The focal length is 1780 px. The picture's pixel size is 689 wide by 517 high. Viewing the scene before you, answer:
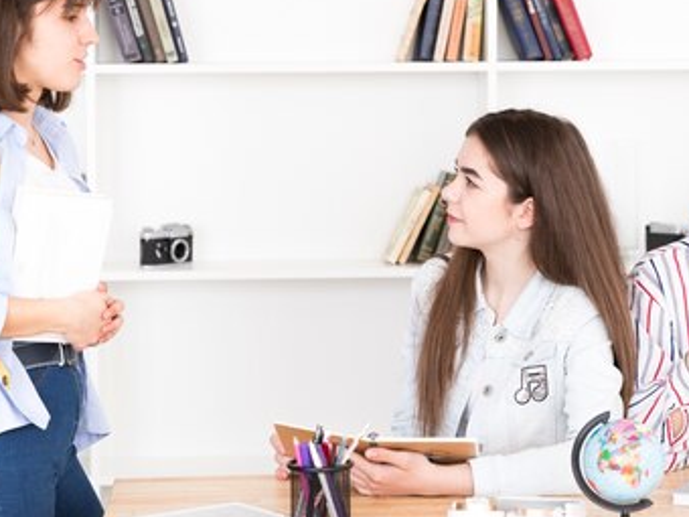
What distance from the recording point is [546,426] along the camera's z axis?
269 centimetres

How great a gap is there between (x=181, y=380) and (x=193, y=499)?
1973 millimetres

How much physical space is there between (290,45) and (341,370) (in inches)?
31.9

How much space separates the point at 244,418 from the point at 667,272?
1.78 m

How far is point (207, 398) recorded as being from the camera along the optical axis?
4444 millimetres

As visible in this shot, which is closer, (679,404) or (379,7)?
(679,404)

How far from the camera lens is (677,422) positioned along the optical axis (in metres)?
2.71

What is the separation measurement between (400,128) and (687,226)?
0.75 m

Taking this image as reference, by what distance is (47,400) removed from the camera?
251 centimetres

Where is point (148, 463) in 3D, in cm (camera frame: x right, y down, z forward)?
(-47, 49, 435)

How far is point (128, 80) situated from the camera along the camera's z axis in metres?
4.37

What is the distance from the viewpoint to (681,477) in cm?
257

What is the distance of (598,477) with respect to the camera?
2.24m

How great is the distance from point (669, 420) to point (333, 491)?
2.27 ft

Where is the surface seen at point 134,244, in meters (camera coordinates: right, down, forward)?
(-0.51, -0.04, 4.40)

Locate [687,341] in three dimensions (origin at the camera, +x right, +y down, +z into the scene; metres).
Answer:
(0.55, 0.13, 2.87)

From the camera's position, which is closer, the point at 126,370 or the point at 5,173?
the point at 5,173

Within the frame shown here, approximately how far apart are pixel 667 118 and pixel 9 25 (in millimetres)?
2301

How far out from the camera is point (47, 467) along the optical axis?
8.16 feet

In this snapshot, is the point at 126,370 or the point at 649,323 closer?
the point at 649,323

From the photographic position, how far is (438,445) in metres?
2.45
